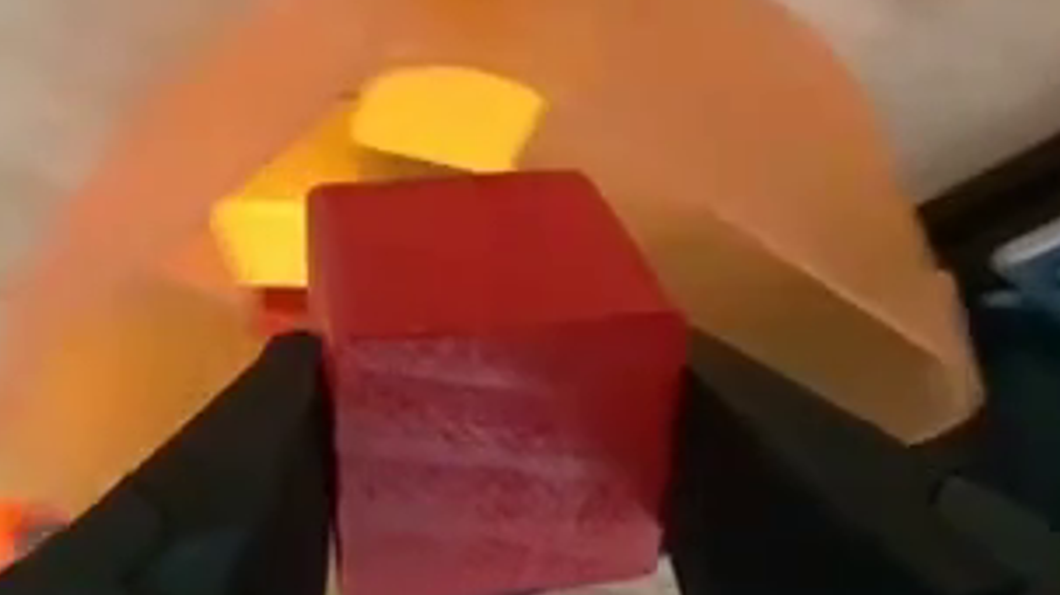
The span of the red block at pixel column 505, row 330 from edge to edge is 3 centimeters.
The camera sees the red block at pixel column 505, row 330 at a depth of 9 centimeters.
